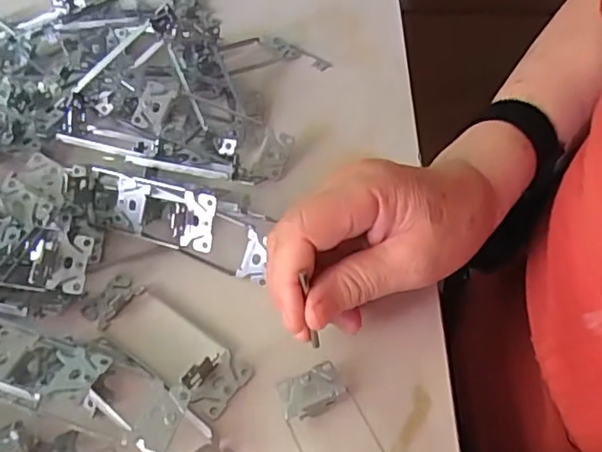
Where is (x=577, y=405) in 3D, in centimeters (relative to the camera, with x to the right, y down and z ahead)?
(14.0, 9.0, 28.4)

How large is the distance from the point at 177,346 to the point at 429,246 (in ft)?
0.492

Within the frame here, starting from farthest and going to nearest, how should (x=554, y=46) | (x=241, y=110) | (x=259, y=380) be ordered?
(x=241, y=110)
(x=554, y=46)
(x=259, y=380)

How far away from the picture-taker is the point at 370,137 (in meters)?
0.405

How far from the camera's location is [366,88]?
435 millimetres

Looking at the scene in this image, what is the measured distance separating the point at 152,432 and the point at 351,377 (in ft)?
0.350

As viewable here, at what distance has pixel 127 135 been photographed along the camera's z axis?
1.336 feet

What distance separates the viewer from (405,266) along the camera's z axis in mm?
277

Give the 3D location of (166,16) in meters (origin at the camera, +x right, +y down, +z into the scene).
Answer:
(-0.094, -0.146, 0.392)

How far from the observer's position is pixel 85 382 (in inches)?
10.59

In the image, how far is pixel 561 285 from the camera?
29.9 centimetres

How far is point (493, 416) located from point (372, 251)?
160mm

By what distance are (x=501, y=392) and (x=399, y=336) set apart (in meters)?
0.103

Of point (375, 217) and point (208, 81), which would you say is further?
point (208, 81)

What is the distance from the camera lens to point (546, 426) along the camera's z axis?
33.6 cm

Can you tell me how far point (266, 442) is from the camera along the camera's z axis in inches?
11.19

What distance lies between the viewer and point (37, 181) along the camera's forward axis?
1.102ft

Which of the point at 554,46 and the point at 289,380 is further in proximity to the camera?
the point at 554,46

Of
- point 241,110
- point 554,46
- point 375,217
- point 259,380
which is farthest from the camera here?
point 241,110

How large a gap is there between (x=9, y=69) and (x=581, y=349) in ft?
1.455

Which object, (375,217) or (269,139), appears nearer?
(375,217)

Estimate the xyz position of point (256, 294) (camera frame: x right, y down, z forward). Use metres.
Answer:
(-0.027, 0.041, 0.336)

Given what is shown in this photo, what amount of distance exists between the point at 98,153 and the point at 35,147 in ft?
0.149
